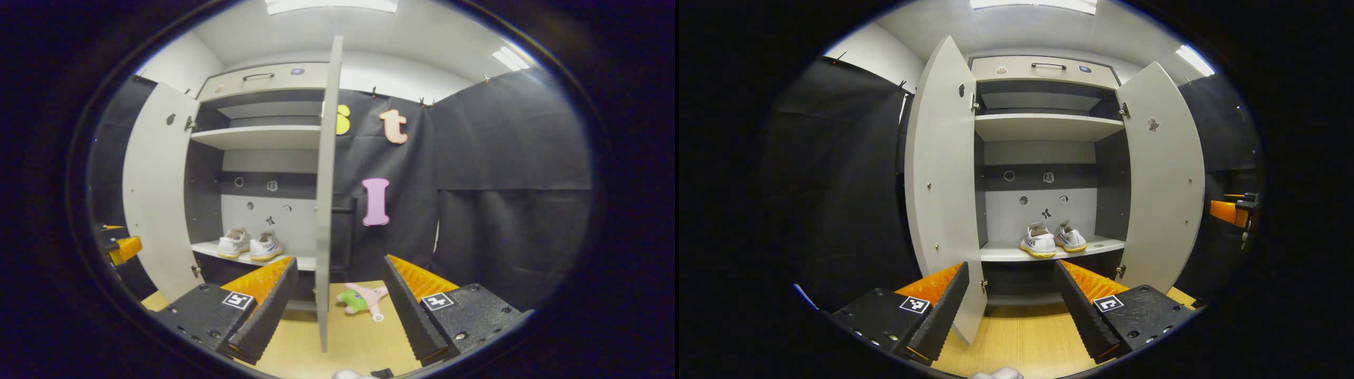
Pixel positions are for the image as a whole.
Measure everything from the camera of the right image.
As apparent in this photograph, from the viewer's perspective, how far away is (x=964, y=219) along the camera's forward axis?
1.188 feet

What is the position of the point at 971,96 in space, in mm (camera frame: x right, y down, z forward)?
(-122, -300, 386)

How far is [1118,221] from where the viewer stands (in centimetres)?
53.0

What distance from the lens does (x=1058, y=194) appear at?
0.720 m

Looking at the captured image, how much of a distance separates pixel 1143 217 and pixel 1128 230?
9.2 cm

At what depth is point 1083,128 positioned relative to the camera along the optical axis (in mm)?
521

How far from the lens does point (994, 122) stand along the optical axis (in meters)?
0.471

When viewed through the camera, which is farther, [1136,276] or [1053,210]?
[1053,210]

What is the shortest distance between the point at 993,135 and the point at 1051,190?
1.170ft

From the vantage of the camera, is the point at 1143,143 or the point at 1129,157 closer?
the point at 1143,143

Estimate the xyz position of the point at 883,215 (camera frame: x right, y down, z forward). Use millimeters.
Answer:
(-791, 158, 776)

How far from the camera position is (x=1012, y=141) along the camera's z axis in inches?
27.59

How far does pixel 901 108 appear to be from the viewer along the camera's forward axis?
86.7 centimetres

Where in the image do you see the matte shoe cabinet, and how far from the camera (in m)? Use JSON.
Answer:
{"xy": [1042, 252], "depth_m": 0.433}

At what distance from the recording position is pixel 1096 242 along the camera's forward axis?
0.536 m

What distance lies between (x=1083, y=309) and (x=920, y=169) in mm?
238

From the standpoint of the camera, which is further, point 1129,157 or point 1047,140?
point 1047,140

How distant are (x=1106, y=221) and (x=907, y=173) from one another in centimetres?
69.8
